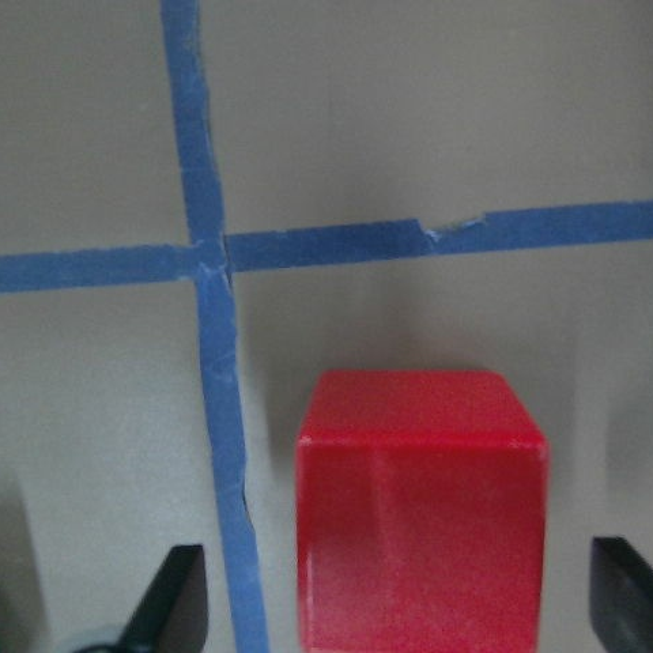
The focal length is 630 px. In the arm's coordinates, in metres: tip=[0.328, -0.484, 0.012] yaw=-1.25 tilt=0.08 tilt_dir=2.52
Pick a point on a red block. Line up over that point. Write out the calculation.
Red block: pixel (421, 465)
Going straight down, the gripper lands at: (394, 558)
Offset right in the picture ≈ 0.005 m
Offset up in the picture ≈ 0.037 m
Picture right, in the arm's axes = (cos(yaw), sin(yaw)) = (cos(-1.25), sin(-1.25)) = (0.315, -0.949)
Picture up, in the arm's axes = (-sin(yaw), cos(yaw)) = (0.949, 0.315)
Move = offset right · picture right + offset up · picture up = 0.005 · (0.315, -0.949) + 0.037 · (0.949, 0.315) = (0.037, 0.007) m
Target = tip + move = (0.328, -0.484) + (0.037, 0.007) = (0.365, -0.477) m
Distance to move = √(0.037² + 0.007²) = 0.038 m
Lined up already (within 0.02 m)? 0.038 ≥ 0.02, so no
